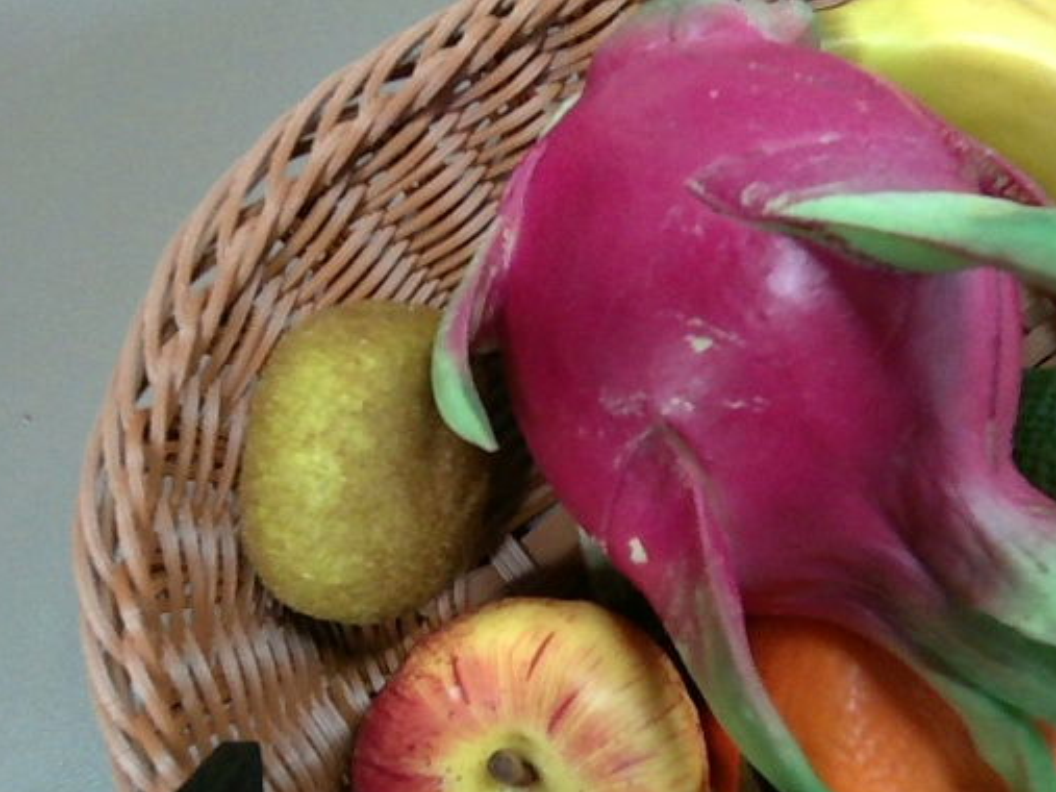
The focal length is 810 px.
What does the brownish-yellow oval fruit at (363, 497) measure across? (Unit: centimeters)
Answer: ~4.9 centimeters
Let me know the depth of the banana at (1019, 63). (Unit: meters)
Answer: ~0.181 meters
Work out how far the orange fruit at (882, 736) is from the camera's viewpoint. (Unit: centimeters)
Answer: ~14.4 centimeters
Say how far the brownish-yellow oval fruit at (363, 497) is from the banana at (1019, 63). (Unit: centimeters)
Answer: ~17.5 centimeters
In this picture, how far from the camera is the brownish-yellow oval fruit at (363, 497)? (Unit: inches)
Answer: ~6.1 inches
